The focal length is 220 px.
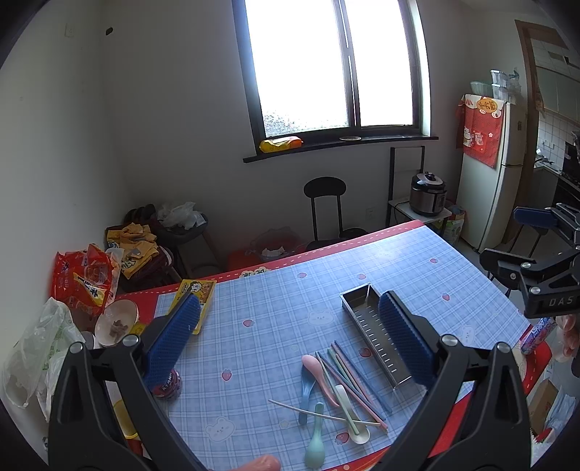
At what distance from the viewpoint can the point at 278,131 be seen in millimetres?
1333

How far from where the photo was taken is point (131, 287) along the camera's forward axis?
2.378 feet

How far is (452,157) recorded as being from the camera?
1.61 metres

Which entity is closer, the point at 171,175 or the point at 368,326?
the point at 368,326

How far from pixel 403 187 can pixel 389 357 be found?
61.12 inches

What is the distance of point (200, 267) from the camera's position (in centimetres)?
147.5

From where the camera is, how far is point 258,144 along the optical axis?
126.6 cm

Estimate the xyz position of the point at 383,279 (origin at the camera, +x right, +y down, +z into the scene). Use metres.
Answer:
(0.280, 0.138, 0.620)

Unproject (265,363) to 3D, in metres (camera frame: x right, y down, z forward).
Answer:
(-0.057, 0.302, 0.452)

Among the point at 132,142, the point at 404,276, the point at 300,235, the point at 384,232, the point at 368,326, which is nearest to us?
the point at 368,326

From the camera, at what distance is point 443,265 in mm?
609

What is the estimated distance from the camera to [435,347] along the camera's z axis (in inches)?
2.50

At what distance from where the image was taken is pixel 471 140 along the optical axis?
1280mm

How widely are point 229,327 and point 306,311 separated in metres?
0.21

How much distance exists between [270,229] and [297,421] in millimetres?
1249

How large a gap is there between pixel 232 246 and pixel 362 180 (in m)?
1.02

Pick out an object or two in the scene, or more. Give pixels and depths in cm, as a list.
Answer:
- blue spoon (306, 394): 36.1 cm
- chopsticks (362, 376): 38.6 cm

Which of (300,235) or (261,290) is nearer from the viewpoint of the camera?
(261,290)
